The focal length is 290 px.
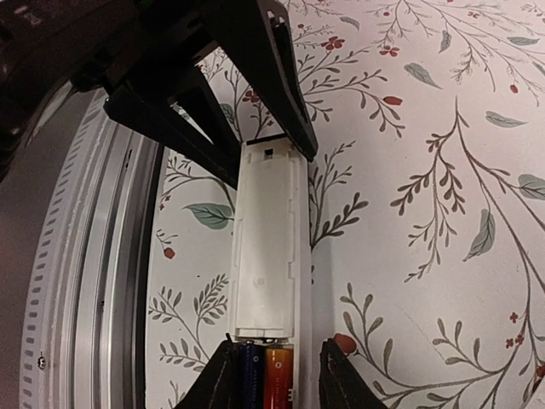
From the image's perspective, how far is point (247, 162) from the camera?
13.5 centimetres

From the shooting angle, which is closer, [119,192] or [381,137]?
[381,137]

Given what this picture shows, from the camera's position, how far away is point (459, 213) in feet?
0.37

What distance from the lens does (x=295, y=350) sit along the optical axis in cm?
8.9

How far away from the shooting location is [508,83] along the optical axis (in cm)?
13.1

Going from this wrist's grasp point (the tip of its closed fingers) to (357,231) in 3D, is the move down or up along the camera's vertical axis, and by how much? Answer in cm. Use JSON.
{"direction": "up", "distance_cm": 4.0}

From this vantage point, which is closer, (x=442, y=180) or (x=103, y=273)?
(x=442, y=180)

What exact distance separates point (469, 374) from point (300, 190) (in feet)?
0.34

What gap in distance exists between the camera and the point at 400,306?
10.4 cm

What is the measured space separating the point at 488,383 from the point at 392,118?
13.7 centimetres

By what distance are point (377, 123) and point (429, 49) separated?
84 mm

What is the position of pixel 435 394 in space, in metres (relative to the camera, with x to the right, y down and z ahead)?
(0.061, 0.073, 0.081)

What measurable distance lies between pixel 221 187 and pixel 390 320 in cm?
11.2

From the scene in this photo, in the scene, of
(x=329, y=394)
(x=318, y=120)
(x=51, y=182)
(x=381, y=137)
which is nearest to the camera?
(x=329, y=394)

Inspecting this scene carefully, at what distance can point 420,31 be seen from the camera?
17.8 cm

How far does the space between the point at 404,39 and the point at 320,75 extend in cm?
7.4

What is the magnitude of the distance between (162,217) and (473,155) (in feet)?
0.58

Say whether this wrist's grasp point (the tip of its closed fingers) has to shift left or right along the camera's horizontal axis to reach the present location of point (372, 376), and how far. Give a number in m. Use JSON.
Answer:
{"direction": "right", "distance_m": 0.037}

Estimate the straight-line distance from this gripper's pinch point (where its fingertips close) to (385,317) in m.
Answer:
0.04

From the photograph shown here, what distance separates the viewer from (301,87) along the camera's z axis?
0.18 metres

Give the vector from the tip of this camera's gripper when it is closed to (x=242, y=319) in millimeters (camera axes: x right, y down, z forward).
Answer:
(-13, -10, 6)

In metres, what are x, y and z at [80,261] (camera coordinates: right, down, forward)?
(-0.142, 0.043, 0.179)

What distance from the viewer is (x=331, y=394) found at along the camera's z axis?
0.263ft

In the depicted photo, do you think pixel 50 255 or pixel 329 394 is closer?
pixel 329 394

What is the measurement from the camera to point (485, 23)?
0.16m

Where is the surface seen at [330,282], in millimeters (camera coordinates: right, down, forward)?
(24, 34, 118)

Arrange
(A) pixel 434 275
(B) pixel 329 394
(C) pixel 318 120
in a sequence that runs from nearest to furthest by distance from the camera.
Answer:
(B) pixel 329 394, (A) pixel 434 275, (C) pixel 318 120
